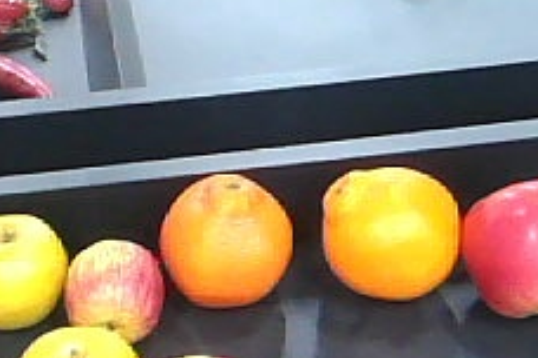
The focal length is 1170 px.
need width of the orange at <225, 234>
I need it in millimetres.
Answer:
87 millimetres
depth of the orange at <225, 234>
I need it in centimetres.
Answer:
76.6 centimetres
